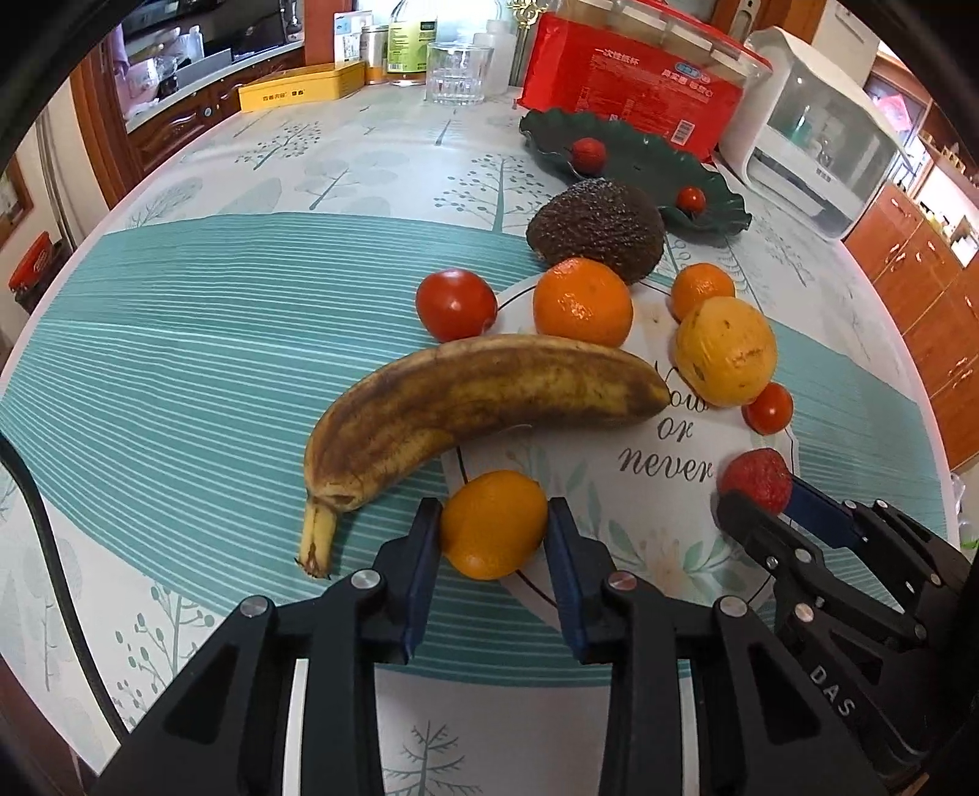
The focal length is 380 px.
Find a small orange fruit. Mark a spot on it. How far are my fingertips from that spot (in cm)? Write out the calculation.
Where the fingertips would meet: at (486, 512), depth ~ 13.1 cm
Small orange fruit: at (492, 523), depth ~ 10.5 cm
Ahead = object depth - fingertip depth = 10.5 - 13.1 = -2.6 cm
Right of the fingertips ~ 0.2 cm
Down from the fingertips ~ -0.4 cm
Total distance = sqrt(ahead**2 + right**2 + down**2) = sqrt((-2.6)**2 + 0.2**2 + (-0.4)**2) = 2.6 cm
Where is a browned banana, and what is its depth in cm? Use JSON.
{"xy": [471, 404], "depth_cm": 11.9}
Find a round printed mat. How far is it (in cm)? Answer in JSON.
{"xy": [673, 520], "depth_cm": 14.0}
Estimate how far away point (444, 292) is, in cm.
14.6
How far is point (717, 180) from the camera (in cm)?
30.3
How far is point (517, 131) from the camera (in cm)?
31.3
